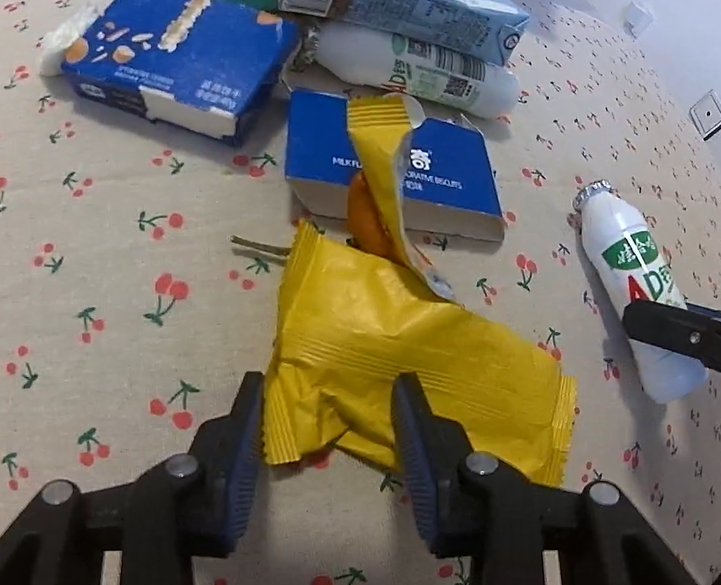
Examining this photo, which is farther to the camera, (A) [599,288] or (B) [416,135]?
(A) [599,288]

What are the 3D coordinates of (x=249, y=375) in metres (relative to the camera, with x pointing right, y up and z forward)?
(-0.030, -0.023, 0.111)

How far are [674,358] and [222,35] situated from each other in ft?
0.776

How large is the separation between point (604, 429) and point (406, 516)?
0.105 metres

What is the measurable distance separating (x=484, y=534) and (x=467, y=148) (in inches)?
6.09

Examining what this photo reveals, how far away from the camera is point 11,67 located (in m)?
0.138

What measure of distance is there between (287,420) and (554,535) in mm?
77

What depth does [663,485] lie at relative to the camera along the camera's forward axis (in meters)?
0.164

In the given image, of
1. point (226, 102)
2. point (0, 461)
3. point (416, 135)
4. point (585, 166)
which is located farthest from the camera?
point (585, 166)

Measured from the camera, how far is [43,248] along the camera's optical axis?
0.118 m

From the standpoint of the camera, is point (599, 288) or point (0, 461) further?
point (599, 288)

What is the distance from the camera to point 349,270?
0.425ft

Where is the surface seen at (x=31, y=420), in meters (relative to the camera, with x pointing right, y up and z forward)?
(-0.101, -0.041, 0.097)

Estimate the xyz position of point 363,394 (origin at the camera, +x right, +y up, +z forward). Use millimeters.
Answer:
(1, -30, 123)

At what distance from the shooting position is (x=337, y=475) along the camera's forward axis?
124mm

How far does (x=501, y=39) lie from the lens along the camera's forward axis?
171mm

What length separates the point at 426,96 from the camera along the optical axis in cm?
19.7

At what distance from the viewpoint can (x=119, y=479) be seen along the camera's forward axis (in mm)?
101

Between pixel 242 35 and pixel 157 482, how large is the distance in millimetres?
161

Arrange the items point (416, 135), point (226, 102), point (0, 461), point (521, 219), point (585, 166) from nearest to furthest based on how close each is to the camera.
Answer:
point (0, 461) → point (226, 102) → point (416, 135) → point (521, 219) → point (585, 166)

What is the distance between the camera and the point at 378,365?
12.1 cm

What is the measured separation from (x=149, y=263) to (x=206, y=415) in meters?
0.055

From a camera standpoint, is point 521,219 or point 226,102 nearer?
point 226,102
